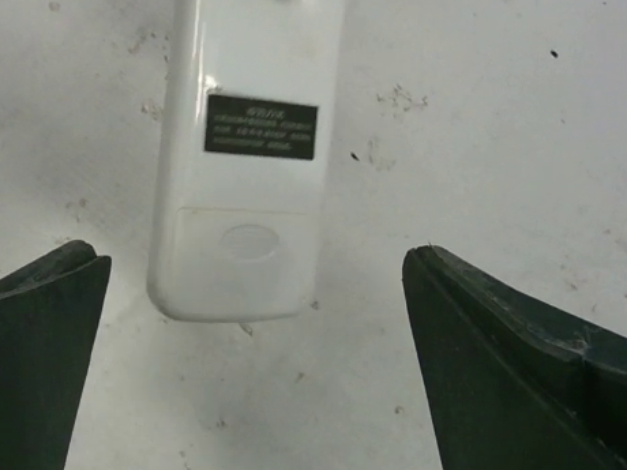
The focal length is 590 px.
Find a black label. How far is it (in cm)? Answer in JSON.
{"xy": [254, 127], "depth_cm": 17.4}
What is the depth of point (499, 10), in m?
0.465
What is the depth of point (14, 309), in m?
0.096
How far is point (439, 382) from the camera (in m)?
0.122
